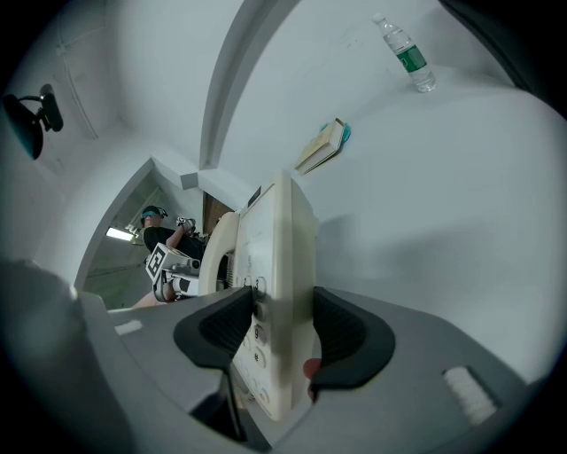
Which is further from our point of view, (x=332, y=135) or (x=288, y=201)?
(x=332, y=135)

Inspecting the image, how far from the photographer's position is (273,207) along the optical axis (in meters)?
0.101

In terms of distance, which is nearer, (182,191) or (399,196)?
(399,196)

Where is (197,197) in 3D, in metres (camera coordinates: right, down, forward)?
(-1.340, -0.426, 1.825)

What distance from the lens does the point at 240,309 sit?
0.078 m

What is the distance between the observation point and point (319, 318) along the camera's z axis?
3.22 inches

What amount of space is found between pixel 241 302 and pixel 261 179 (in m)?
1.162

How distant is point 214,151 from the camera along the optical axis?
40.07 inches

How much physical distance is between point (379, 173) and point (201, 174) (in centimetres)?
144.2

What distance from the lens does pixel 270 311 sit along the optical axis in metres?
0.077

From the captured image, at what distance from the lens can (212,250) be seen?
0.127 metres

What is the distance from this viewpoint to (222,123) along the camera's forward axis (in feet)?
2.454

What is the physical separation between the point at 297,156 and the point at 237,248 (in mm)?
815

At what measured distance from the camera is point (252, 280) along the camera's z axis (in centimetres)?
10.2

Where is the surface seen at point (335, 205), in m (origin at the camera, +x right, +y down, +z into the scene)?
(0.100, -0.039, 0.251)

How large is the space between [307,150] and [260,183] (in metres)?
0.809

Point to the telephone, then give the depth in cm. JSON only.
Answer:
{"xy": [275, 267], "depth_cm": 8.5}

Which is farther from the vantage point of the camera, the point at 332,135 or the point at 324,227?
the point at 332,135
